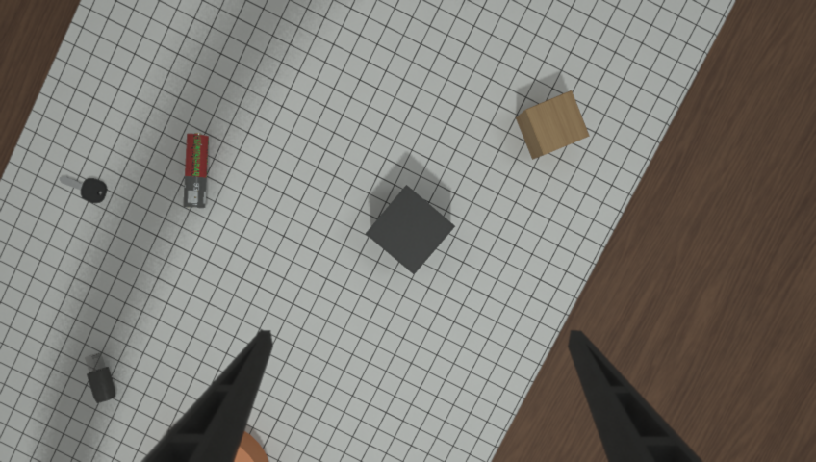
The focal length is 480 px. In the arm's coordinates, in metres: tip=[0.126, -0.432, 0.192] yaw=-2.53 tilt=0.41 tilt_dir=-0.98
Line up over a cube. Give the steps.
Cube: pixel (410, 229)
Spot straight below the gripper: (417, 247)
Gap right in the image ≈ -0.005 m
Gap up in the image ≈ 0.013 m
Image right, in the arm's axes = (cos(yaw), sin(yaw)) = (cos(-2.53), sin(-2.53)) = (-0.819, -0.574)
Image up, in the arm's axes = (-sin(yaw), cos(yaw)) = (0.574, -0.819)
Move = gap right × image right + gap up × image up = -0.005 × (-0.819, -0.574) + 0.013 × (0.574, -0.819) = (0.012, -0.008) m
Goal = tip + move = (0.126, -0.432) + (0.012, -0.008) = (0.138, -0.440) m
Length of the move = √(0.012² + (-0.008)²) = 0.014 m
Lined up before the move (within 0.02 m)? 0.014 < 0.02, so yes
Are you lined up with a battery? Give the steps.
Battery: pixel (195, 170)
Spot straight below the gripper: (417, 247)
Gap right in the image ≈ -0.194 m
Gap up in the image ≈ 0.065 m
Image right, in the arm's axes = (cos(yaw), sin(yaw)) = (cos(-2.53), sin(-2.53)) = (-0.819, -0.574)
Image up, in the arm's axes = (-sin(yaw), cos(yaw)) = (0.574, -0.819)
Move = gap right × image right + gap up × image up = -0.194 × (-0.819, -0.574) + 0.065 × (0.574, -0.819) = (0.196, 0.058) m
Goal = tip + move = (0.126, -0.432) + (0.196, 0.058) = (0.322, -0.374) m
Length of the move = √(0.196² + 0.058²) = 0.204 m
Lined up (within 0.02 m)? 0.204 ≥ 0.02, so no
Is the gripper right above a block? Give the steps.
Block: pixel (551, 125)
Spot straight below the gripper: (417, 247)
Gap right in the image ≈ 0.111 m
Gap up in the image ≈ 0.097 m
Image right, in the arm's axes = (cos(yaw), sin(yaw)) = (cos(-2.53), sin(-2.53)) = (-0.819, -0.574)
Image up, in the arm's axes = (-sin(yaw), cos(yaw)) = (0.574, -0.819)
Move = gap right × image right + gap up × image up = 0.111 × (-0.819, -0.574) + 0.097 × (0.574, -0.819) = (-0.035, -0.143) m
Goal = tip + move = (0.126, -0.432) + (-0.035, -0.143) = (0.091, -0.575) m
Length of the move = √((-0.035)² + (-0.143)²) = 0.147 m
Lined up (within 0.02 m)? 0.147 ≥ 0.02, so no
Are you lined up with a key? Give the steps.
Key: pixel (88, 189)
Spot straight below the gripper: (417, 247)
Gap right in the image ≈ -0.300 m
Gap up in the image ≈ 0.051 m
Image right, in the arm's axes = (cos(yaw), sin(yaw)) = (cos(-2.53), sin(-2.53)) = (-0.819, -0.574)
Image up, in the arm's axes = (-sin(yaw), cos(yaw)) = (0.574, -0.819)
Move = gap right × image right + gap up × image up = -0.300 × (-0.819, -0.574) + 0.051 × (0.574, -0.819) = (0.275, 0.130) m
Goal = tip + move = (0.126, -0.432) + (0.275, 0.130) = (0.401, -0.302) m
Length of the move = √(0.275² + 0.130²) = 0.304 m
Lined up (within 0.02 m)? 0.304 ≥ 0.02, so no
